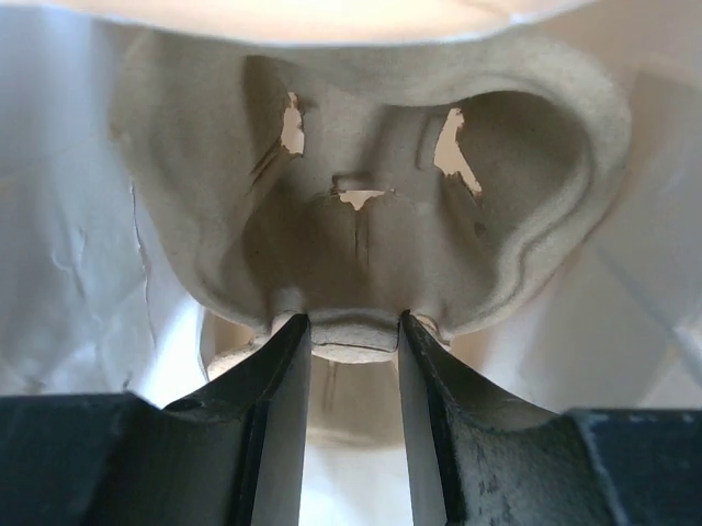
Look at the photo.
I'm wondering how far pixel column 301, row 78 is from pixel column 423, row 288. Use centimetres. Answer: Looks like 7 cm.
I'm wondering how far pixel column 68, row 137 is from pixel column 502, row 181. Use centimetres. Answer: Looks like 18 cm.
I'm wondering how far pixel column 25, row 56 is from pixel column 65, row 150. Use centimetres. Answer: Looks like 4 cm.
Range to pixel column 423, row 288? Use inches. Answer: I'd estimate 6 in.
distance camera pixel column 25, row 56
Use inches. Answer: Estimated at 6 in.
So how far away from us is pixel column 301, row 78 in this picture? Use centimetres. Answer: The depth is 11 cm.
